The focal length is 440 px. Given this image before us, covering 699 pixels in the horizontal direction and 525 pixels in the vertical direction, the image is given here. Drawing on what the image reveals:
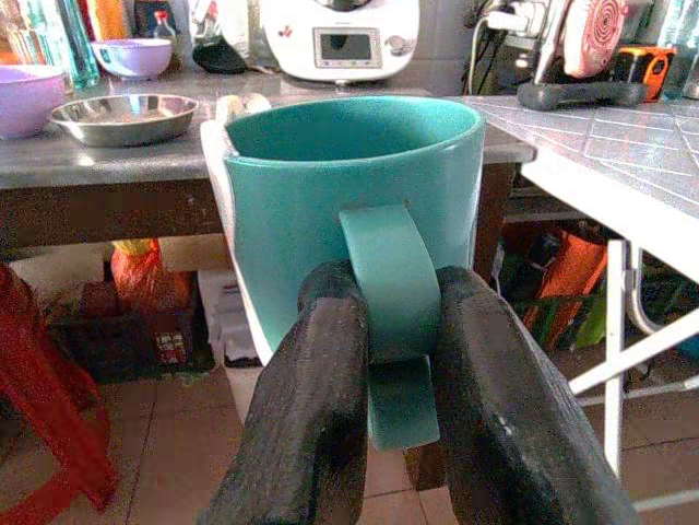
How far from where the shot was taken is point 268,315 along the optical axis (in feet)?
0.40

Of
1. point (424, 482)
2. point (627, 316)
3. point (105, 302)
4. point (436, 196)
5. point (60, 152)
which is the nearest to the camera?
point (436, 196)

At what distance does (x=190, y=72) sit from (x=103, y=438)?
2.676ft

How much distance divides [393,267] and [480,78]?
1081 mm

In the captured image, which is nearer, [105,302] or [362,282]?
[362,282]

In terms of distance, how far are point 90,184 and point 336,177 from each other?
45.0 cm

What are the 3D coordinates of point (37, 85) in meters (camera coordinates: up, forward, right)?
(0.187, 0.484, -0.339)

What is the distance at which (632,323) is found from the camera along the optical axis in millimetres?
718

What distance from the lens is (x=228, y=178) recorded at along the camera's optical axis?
0.333ft

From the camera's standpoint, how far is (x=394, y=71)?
0.82 metres

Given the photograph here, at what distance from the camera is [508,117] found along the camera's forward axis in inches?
26.25

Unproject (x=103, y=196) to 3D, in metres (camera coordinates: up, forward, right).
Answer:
(0.065, 0.469, -0.260)

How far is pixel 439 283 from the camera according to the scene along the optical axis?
0.281 feet

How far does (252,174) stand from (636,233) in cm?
40.6

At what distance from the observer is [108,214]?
486 millimetres

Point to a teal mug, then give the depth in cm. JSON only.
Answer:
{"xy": [356, 218], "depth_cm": 9.1}

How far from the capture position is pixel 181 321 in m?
1.12
